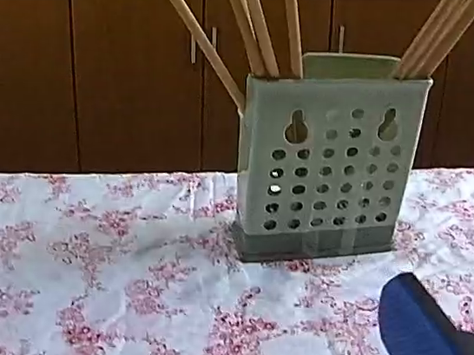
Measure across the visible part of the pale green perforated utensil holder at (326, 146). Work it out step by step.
Actual size ≈ 15.0 cm
Opposite edges: (324, 256), (339, 55)
Size in pixels = sqrt((339 - 324)^2 + (256 - 55)^2) = 202 px
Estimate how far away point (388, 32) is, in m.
1.45
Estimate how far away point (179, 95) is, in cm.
152.4
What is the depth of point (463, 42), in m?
1.45
